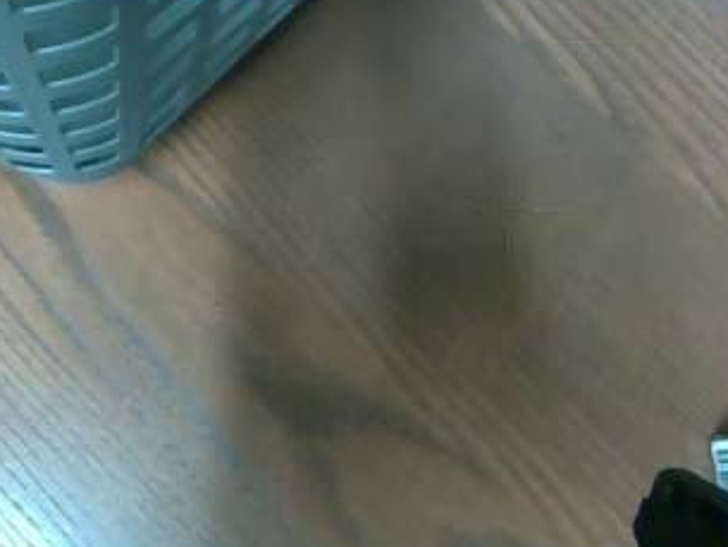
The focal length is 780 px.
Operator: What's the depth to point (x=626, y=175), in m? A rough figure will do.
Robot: 0.41 meters
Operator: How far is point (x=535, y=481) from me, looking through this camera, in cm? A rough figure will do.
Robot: 35 centimeters
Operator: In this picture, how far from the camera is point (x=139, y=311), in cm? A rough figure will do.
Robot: 33 centimeters
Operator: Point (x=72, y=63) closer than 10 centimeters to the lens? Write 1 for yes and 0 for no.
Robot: 0
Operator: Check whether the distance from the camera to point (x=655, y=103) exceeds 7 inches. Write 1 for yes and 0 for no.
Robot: 1
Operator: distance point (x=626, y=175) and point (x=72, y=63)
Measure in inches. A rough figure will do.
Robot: 11 inches
